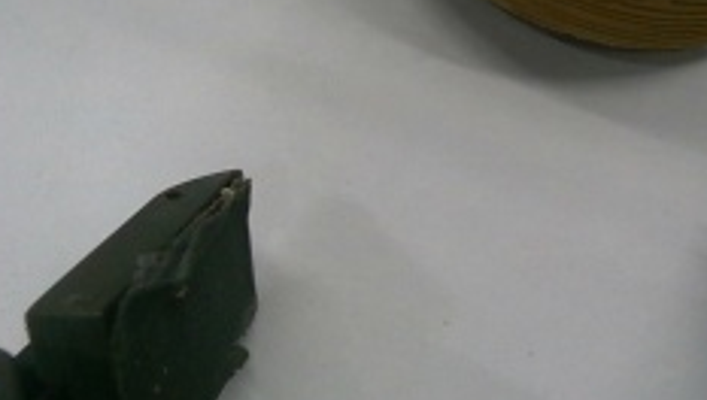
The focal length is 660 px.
the spot at x=62, y=71/the spot at x=602, y=280 closer to camera:
the spot at x=602, y=280
the spot at x=593, y=253/the spot at x=4, y=83 closer to camera:
the spot at x=593, y=253
the spot at x=514, y=301 distance from viewpoint:
4.0 inches
the spot at x=359, y=222 range from camera:
4.4 inches
depth to the spot at x=650, y=110:
4.4 inches
the spot at x=602, y=280 to the spot at x=593, y=253 dist:
0.2 inches
